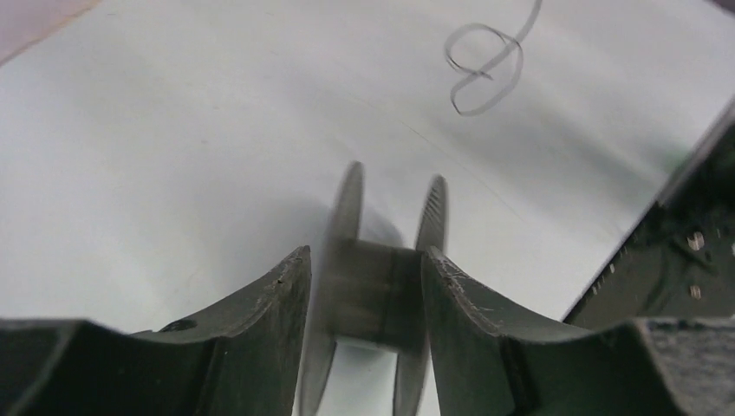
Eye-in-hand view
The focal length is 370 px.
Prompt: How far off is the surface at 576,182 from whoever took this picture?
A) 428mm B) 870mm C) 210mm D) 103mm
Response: A)

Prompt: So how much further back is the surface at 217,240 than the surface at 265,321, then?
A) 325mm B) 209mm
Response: A)

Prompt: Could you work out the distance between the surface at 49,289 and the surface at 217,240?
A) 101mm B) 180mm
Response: B)

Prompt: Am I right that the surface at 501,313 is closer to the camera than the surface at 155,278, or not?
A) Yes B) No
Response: A)

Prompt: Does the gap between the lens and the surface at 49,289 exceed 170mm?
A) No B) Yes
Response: B)

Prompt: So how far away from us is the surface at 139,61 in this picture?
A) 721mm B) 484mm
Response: B)

